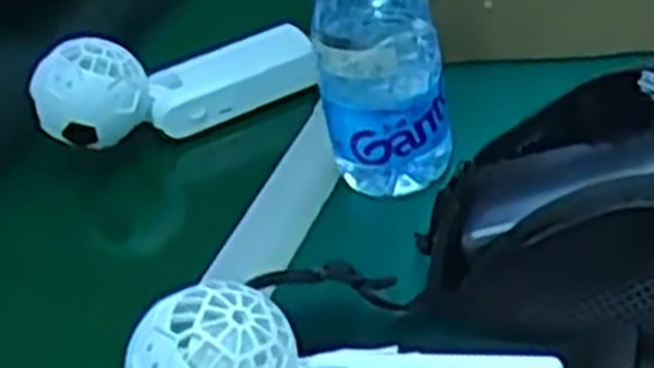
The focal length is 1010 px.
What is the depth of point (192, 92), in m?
0.578
